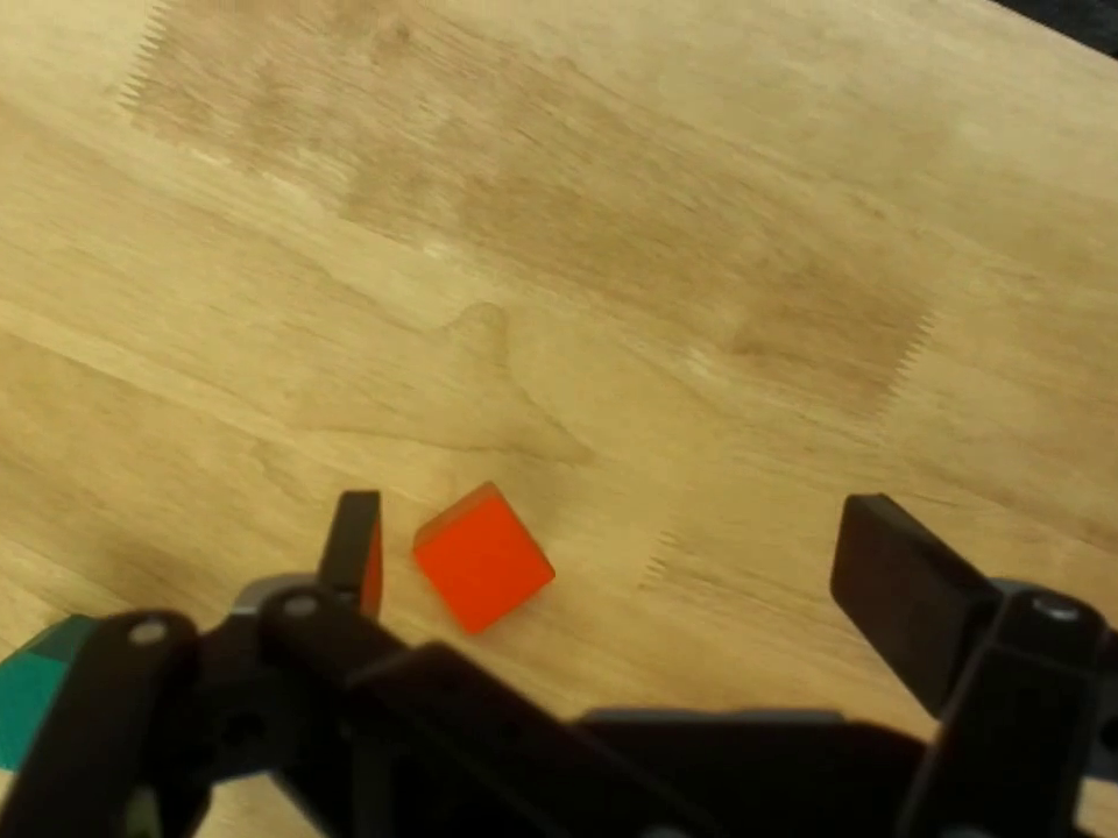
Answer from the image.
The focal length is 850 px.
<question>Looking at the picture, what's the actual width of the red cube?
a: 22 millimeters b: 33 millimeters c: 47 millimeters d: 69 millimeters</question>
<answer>b</answer>
